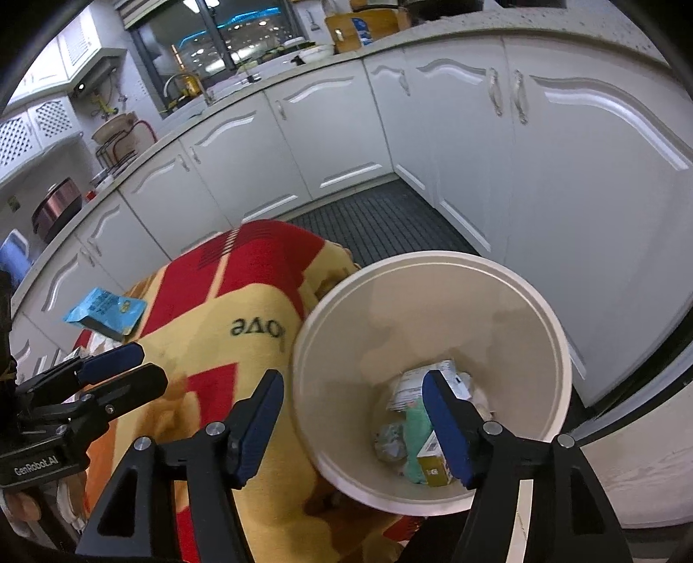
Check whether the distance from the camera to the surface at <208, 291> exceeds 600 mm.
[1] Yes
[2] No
[2] No
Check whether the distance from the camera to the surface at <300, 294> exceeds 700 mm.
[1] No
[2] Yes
[1] No
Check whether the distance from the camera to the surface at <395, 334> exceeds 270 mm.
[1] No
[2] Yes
[2] Yes
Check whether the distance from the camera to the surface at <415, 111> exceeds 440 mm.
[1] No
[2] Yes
[2] Yes
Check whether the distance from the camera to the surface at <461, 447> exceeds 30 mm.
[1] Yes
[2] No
[1] Yes
